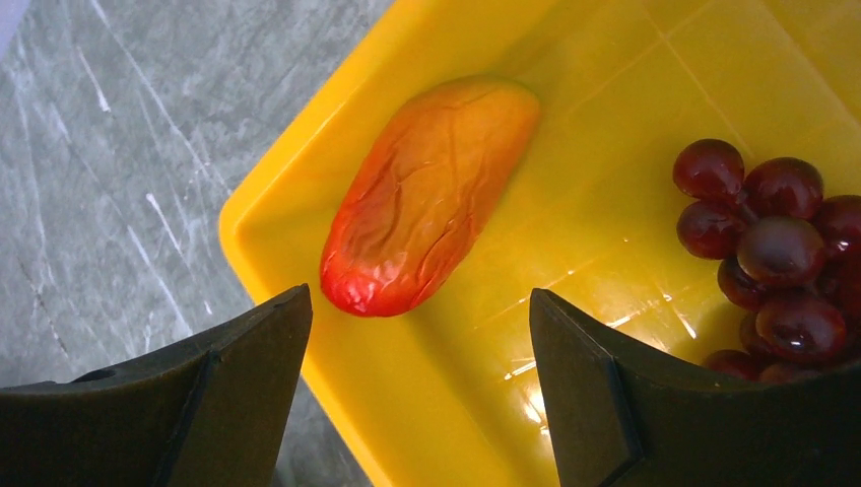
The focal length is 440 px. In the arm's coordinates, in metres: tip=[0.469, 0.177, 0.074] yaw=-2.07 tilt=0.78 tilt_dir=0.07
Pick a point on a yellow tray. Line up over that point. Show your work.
Yellow tray: pixel (653, 73)
Spot straight below the gripper: (456, 275)
Error right in the picture ≈ 0.061 m
Error up in the picture ≈ 0.074 m
Picture right, in the arm's axes = (cos(yaw), sin(yaw)) = (cos(-2.07), sin(-2.07)) = (-0.479, -0.878)
Picture up, in the arm's axes = (-sin(yaw), cos(yaw)) = (0.878, -0.479)
Move = error right * picture right + error up * picture up = 0.061 * (-0.479, -0.878) + 0.074 * (0.878, -0.479) = (0.036, -0.089) m
Target = tip + move = (0.469, 0.177) + (0.036, -0.089) = (0.505, 0.088) m
Distance to move = sqrt(0.036^2 + (-0.089)^2) = 0.096 m
Lined up to begin with (within 0.02 m)? 0.096 >= 0.02, so no
